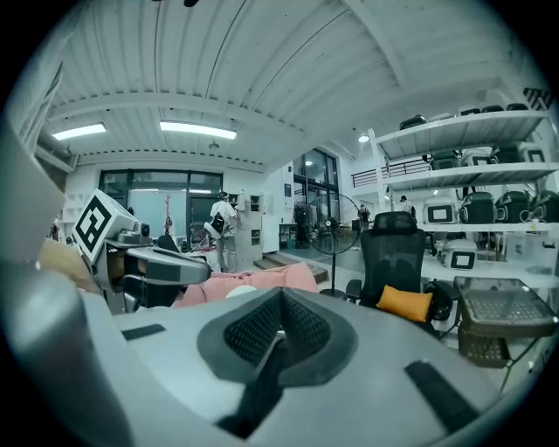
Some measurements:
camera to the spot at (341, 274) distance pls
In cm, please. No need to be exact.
209 cm from the camera.
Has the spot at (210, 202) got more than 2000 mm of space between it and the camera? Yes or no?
Yes.
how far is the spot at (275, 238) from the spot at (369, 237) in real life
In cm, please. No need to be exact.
Somewhere around 300 cm.
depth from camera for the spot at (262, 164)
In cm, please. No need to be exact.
Looks like 394 cm.
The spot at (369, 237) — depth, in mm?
The depth is 949 mm.
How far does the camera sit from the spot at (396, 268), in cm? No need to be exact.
The camera is 78 cm from the spot at (396, 268).
